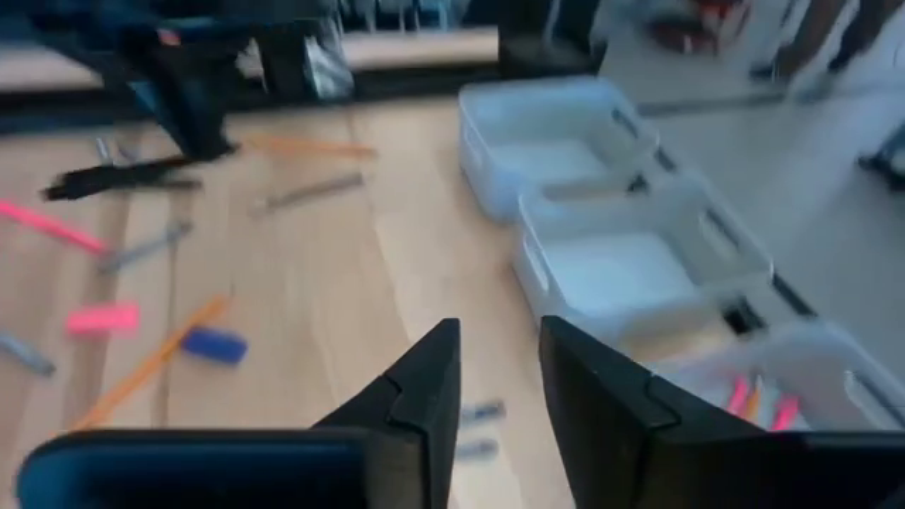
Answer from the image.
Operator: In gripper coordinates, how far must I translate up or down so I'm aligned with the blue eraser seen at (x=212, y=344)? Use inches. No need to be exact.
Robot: The gripper should go 6 in down.
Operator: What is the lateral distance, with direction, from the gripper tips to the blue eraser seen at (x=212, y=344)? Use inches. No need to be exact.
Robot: It comes to 8 in left.
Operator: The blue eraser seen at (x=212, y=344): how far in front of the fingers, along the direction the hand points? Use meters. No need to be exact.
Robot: 0.23 m more.
